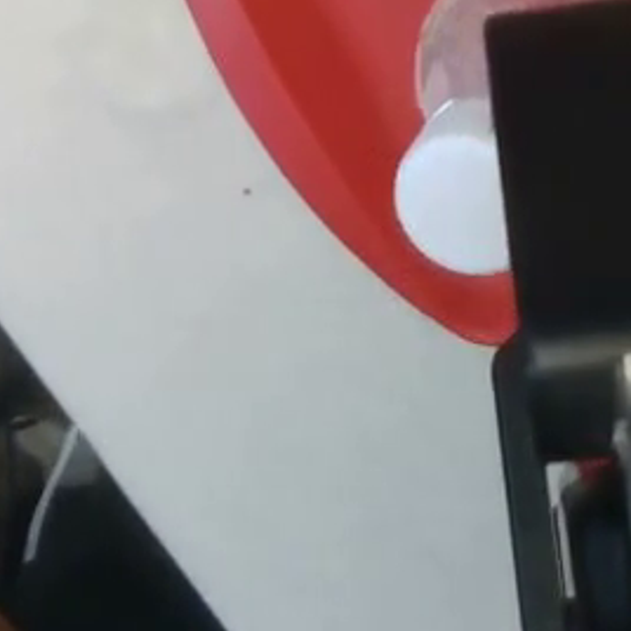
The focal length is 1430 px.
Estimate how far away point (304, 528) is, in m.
0.690
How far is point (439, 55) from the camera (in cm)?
31.7
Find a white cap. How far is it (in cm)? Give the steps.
Location: (448, 184)
Opposite edges: (439, 111), (455, 268)
Size in the image = sqrt((455 - 439)^2 + (268 - 111)^2) = 158 px
True size ≈ 3.1 cm
Distance from the camera = focal length * true size / size in the image = 1430 * 3.1 / 158 = 28.1 cm
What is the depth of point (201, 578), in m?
0.740
